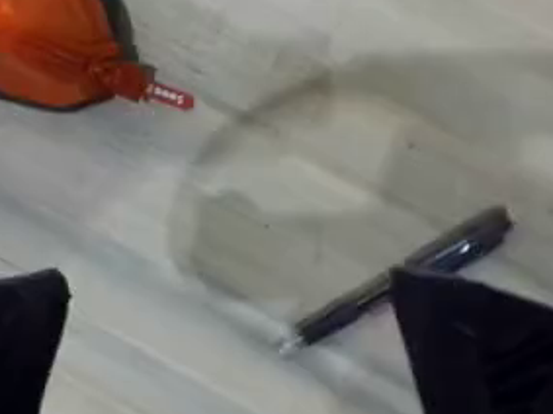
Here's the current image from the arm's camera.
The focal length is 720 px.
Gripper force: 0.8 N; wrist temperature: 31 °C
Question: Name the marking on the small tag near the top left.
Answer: White lettering on red

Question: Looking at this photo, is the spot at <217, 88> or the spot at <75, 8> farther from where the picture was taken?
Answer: The spot at <217, 88>

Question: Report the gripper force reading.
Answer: 0.8 N

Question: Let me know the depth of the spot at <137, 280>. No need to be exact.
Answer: 41 cm

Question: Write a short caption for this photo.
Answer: A black pen and an orange object lie in view of a gripper with dark fingers.

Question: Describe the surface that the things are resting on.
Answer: They are on a pale, greyish surface with a streaky, wood-like grain and some darker patches.

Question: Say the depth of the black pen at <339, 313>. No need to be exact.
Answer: 40 cm

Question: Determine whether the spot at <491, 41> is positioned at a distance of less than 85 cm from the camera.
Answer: Yes

